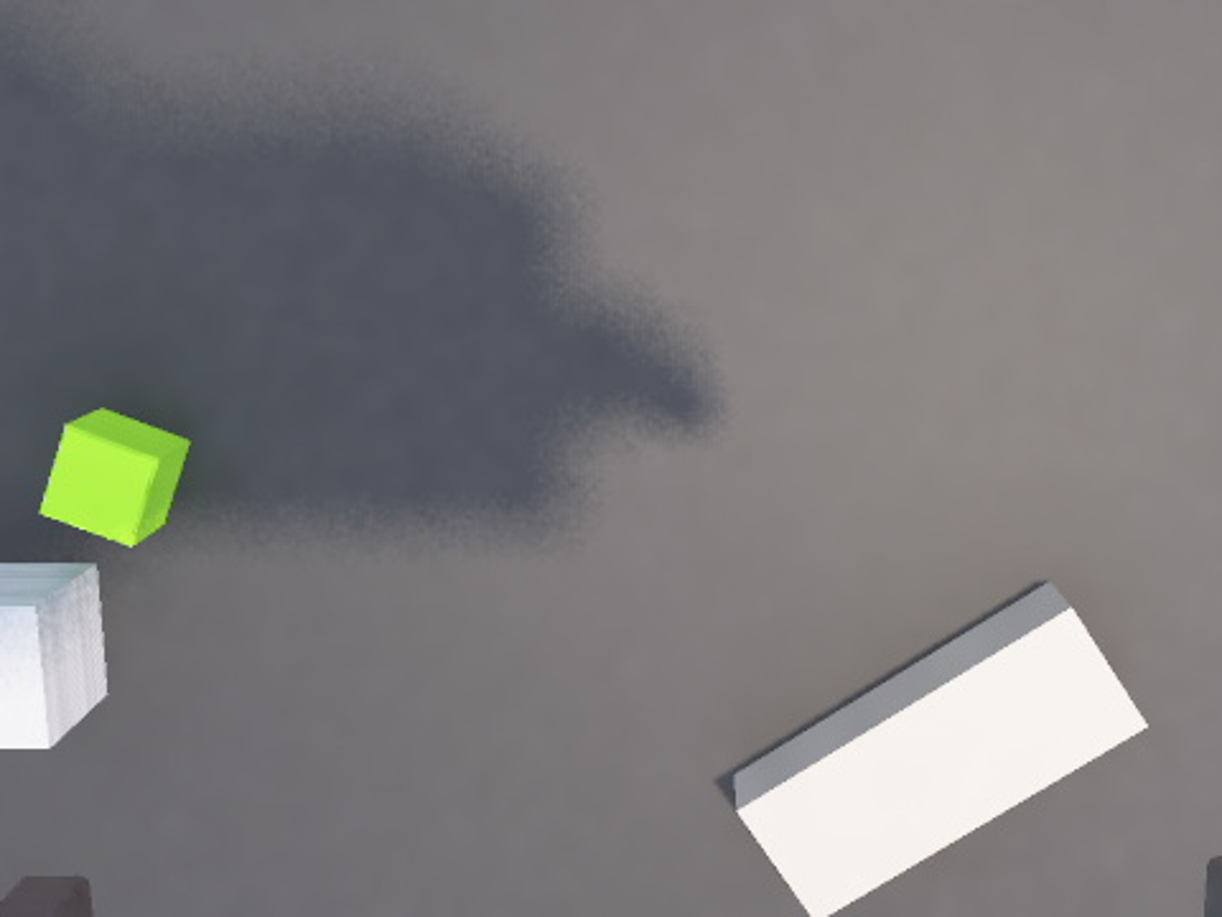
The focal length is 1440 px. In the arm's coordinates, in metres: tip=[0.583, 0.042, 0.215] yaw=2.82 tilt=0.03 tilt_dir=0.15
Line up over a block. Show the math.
Block: at (935, 752)
Spot straight below the gripper: (671, 461)
Gap right in the image ≈ 0.058 m
Gap up in the image ≈ -0.061 m
Image right, in the arm's axes = (cos(yaw), sin(yaw)) = (cos(2.82), sin(2.82)) = (-0.949, 0.316)
Image up, in the arm's axes = (-sin(yaw), cos(yaw)) = (-0.316, -0.949)
Move = gap right · image right + gap up · image up = 0.058 · (-0.949, 0.316) + (-0.061) · (-0.316, -0.949) = (-0.036, 0.076) m
Goal = tip + move = (0.583, 0.042) + (-0.036, 0.076) = (0.547, 0.118) m
Length of the move = √((-0.036)² + 0.076²) = 0.084 m
Lined up already (within 0.02 m)? 0.084 ≥ 0.02, so no
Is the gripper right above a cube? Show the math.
Cube: at (113, 477)
Spot straight below the gripper: (671, 461)
Gap right in the image ≈ -0.118 m
Gap up in the image ≈ 0.002 m
Image right, in the arm's axes = (cos(yaw), sin(yaw)) = (cos(2.82), sin(2.82)) = (-0.949, 0.316)
Image up, in the arm's axes = (-sin(yaw), cos(yaw)) = (-0.316, -0.949)
Move = gap right · image right + gap up · image up = -0.118 · (-0.949, 0.316) + 0.002 · (-0.316, -0.949) = (0.111, -0.039) m
Goal = tip + move = (0.583, 0.042) + (0.111, -0.039) = (0.694, 0.003) m
Length of the move = √(0.111² + (-0.039)²) = 0.118 m
Lined up (within 0.02 m)? 0.118 ≥ 0.02, so no
